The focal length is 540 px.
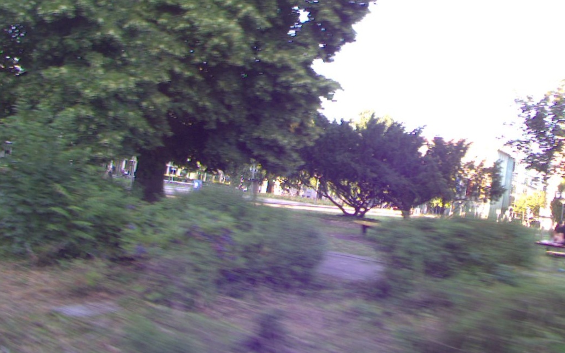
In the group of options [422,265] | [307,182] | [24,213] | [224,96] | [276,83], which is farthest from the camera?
[307,182]

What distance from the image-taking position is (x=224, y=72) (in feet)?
41.5

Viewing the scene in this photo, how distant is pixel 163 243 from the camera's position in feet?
21.4

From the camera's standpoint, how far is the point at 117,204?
8.34m

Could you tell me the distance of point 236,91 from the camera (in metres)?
13.2

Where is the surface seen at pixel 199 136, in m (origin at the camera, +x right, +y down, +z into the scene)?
(-2.36, -1.10, 16.45)

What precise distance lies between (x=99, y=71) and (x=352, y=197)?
63.3 ft

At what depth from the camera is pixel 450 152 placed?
26.3m

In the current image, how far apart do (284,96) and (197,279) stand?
8.66m

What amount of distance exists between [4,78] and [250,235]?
23.2 feet

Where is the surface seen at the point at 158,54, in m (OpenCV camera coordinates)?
(-2.40, -2.31, 11.29)

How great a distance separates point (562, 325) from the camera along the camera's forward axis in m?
3.87

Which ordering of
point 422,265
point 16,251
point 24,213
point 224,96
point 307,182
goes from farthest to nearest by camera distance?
point 307,182 > point 224,96 > point 16,251 > point 24,213 > point 422,265

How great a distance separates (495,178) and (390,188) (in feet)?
18.0

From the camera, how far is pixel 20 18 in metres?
10.0

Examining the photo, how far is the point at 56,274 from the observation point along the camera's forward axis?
6.80m

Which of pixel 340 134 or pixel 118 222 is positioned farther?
pixel 340 134

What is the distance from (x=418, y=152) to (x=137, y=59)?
19889 mm

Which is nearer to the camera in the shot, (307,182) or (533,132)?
(533,132)

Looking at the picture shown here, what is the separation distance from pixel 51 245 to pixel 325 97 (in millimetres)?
7632

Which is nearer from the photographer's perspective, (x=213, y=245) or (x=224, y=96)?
(x=213, y=245)

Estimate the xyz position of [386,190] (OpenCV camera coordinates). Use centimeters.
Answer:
(465, 61, 2361)

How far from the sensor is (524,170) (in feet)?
71.5
